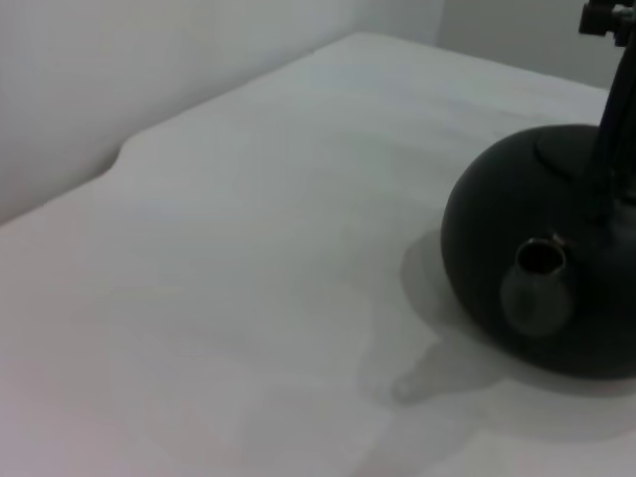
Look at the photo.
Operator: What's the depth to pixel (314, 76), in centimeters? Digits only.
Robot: 60.2
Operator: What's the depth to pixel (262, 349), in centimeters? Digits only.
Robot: 29.1
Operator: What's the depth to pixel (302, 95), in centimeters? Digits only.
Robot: 56.0
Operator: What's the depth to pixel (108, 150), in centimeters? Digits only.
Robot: 45.2
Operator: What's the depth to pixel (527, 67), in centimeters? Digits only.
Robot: 83.7
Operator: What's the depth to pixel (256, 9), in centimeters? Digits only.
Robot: 54.7
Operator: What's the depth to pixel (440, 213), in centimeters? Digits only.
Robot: 40.9
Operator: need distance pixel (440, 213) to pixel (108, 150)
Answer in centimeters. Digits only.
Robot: 23.6
